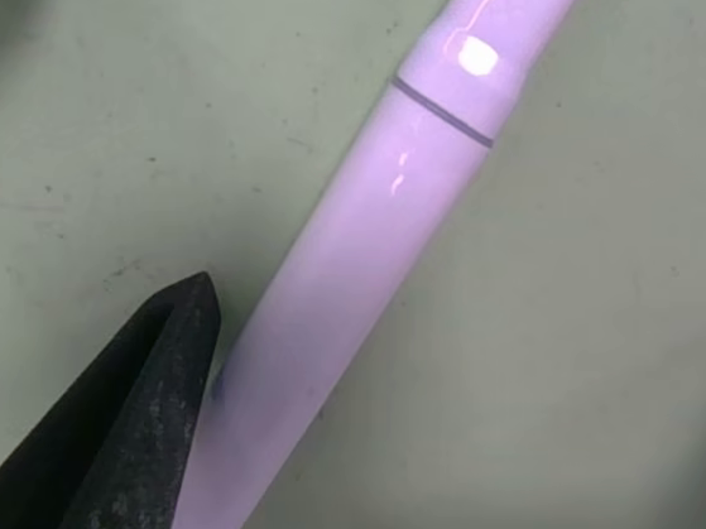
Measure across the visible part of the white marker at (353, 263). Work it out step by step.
Physical span ≈ 1.6 cm
Edge pixels: (302, 232), (397, 289)
Span in the image = √((397 - 302)² + (289 - 232)²) = 111 px
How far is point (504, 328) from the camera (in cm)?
13.3
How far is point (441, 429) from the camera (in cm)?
13.9
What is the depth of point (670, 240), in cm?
12.9
